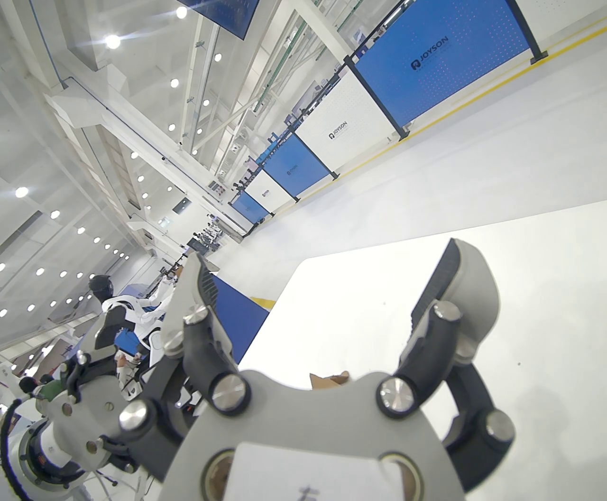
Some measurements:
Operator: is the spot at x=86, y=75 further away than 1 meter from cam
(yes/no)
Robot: Yes
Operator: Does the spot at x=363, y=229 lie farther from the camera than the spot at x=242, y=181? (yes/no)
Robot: No
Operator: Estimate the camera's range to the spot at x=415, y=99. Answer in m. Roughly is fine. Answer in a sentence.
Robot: The spot at x=415, y=99 is at a depth of 2.6 meters.
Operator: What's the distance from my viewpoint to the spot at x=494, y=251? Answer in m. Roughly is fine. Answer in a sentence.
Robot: The spot at x=494, y=251 lies at roughly 0.4 meters from the camera.
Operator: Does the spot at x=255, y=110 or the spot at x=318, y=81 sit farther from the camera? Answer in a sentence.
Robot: Of the pair the spot at x=255, y=110 and the spot at x=318, y=81, the one farther out is the spot at x=255, y=110.
